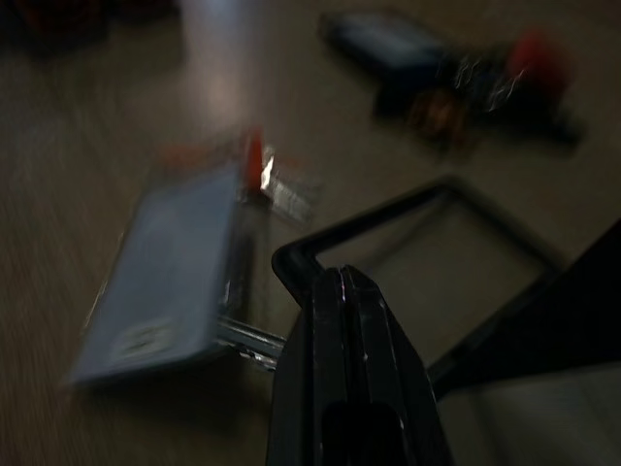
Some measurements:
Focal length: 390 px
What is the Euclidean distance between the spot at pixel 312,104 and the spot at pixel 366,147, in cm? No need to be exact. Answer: 5 centimetres.
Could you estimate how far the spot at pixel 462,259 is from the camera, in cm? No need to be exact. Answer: 16 centimetres.
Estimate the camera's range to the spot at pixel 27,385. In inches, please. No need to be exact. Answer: 5 inches.
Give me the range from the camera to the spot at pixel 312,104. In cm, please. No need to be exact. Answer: 24 centimetres.
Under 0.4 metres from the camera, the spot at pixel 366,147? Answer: Yep.
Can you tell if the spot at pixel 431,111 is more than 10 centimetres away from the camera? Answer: Yep.
